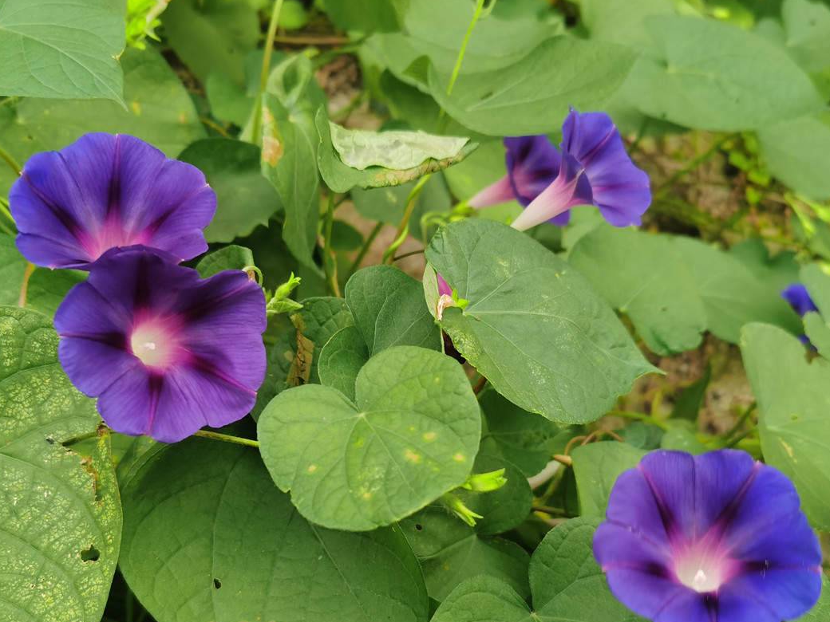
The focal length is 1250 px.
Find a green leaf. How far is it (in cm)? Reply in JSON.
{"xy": [265, 572], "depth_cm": 34.9}
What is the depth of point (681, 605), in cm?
29.8
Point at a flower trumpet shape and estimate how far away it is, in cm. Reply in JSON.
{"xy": [709, 548], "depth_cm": 32.0}
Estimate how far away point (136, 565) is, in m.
0.344
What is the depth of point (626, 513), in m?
0.300
